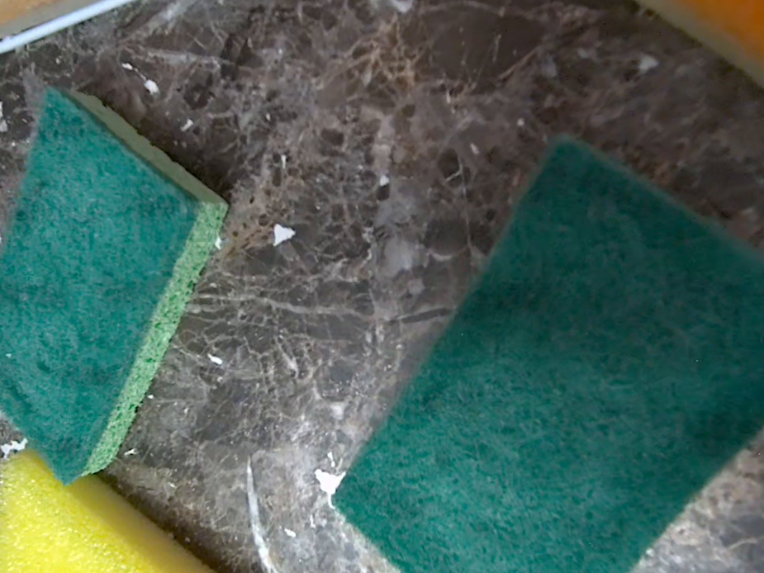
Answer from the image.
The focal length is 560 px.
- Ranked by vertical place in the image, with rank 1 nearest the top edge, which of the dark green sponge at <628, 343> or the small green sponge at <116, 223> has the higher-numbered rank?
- The dark green sponge.
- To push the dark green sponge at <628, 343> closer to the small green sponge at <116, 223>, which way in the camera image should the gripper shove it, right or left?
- Left.
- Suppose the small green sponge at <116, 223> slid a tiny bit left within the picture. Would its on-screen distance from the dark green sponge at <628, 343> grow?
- Yes.
